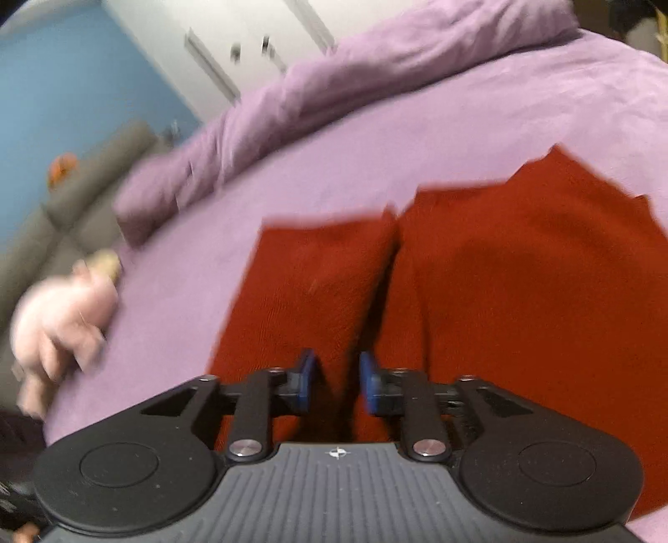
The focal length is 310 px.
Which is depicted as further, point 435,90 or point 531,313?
point 435,90

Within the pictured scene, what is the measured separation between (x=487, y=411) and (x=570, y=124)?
1.061 feet

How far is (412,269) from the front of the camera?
180 millimetres

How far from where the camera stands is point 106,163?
4.046 feet

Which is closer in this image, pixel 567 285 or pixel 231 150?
pixel 567 285

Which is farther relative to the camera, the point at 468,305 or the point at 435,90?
the point at 435,90

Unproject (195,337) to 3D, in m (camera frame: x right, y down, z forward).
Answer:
(-0.178, 0.066, 0.354)

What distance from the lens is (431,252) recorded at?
7.30 inches

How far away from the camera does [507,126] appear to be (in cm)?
28.1

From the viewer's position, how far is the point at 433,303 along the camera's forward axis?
167 millimetres

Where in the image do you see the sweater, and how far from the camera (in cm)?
[522, 293], 14.6 cm

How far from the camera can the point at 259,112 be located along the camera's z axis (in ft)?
2.200

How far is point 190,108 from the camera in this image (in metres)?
2.002

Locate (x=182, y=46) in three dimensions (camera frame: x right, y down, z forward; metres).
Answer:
(-1.137, -1.728, 1.543)

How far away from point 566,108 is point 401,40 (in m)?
0.418

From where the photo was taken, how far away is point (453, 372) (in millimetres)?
137

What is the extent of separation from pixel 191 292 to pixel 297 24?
1.893 metres

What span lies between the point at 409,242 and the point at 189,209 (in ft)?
3.007
